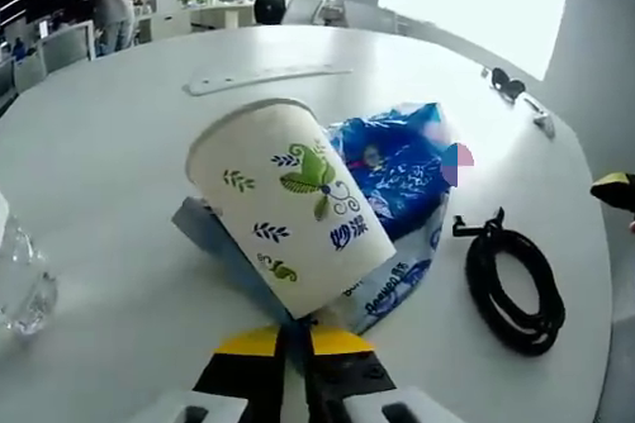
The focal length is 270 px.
lens-to-white table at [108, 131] distance ... 9.8 inches
the white paper cup est. width ... 2.1 inches
nearest pick (the white paper cup, the long white strip) ... the white paper cup
length (the white paper cup) ... 3.2 inches
the blue tissue pack camera depth ... 6.7 inches
